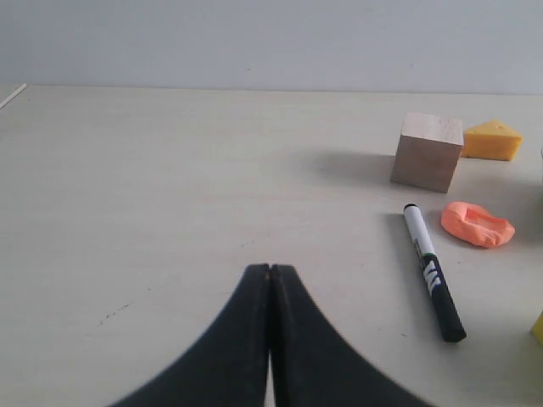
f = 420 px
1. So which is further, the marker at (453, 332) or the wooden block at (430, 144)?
the wooden block
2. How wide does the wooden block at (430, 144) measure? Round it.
6 cm
